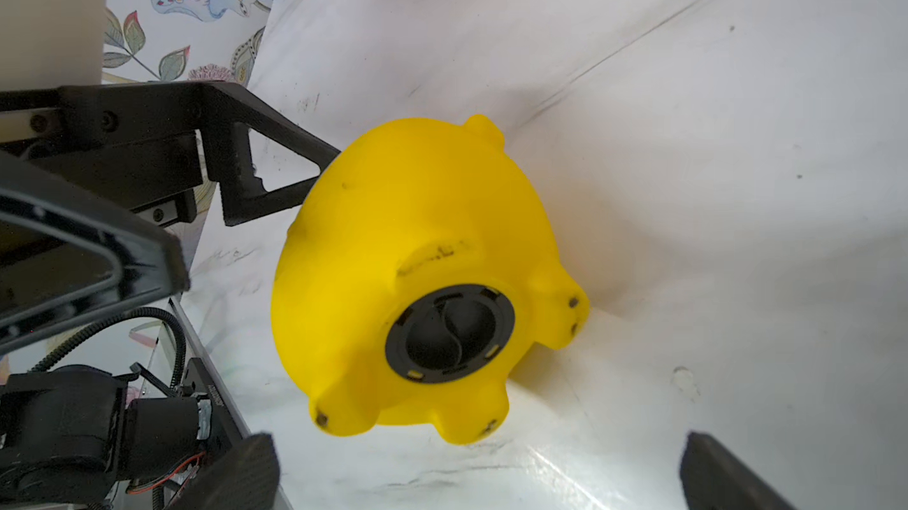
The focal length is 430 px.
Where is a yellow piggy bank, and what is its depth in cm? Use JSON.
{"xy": [423, 284], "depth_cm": 12.2}
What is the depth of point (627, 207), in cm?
17.3
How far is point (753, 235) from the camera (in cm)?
14.1
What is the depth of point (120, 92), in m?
0.157
